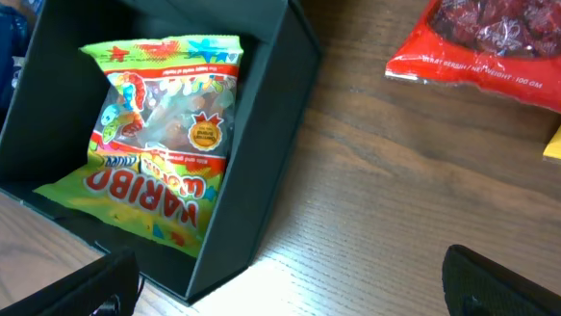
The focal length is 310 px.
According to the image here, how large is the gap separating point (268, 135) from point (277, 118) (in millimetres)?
13

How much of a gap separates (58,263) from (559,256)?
0.420 metres

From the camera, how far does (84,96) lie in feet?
0.919

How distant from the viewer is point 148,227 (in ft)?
0.806

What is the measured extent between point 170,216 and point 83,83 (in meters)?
0.142

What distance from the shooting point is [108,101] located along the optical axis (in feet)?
0.925

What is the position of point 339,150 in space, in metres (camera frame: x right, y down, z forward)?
(0.044, -0.005, 0.233)

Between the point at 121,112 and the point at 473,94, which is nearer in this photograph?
the point at 473,94

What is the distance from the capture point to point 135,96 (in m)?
0.268

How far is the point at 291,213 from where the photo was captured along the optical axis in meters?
0.242

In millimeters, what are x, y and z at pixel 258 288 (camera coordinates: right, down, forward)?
(-17, 103, 247)

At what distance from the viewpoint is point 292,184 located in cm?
24.3

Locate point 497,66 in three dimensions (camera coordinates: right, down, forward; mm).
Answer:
(124, -52, 174)

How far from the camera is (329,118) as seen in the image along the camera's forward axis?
0.775ft

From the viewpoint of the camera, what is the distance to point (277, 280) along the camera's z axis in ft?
0.794

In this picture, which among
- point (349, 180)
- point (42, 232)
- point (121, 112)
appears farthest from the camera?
point (42, 232)

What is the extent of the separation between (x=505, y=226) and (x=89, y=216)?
292 millimetres

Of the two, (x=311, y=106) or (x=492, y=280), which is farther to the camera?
(x=311, y=106)

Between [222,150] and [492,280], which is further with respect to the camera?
[222,150]

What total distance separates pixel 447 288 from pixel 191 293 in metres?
0.139

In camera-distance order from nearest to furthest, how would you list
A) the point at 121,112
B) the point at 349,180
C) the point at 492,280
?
the point at 492,280
the point at 349,180
the point at 121,112

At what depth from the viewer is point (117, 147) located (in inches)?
10.25

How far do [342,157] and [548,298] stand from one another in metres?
0.174
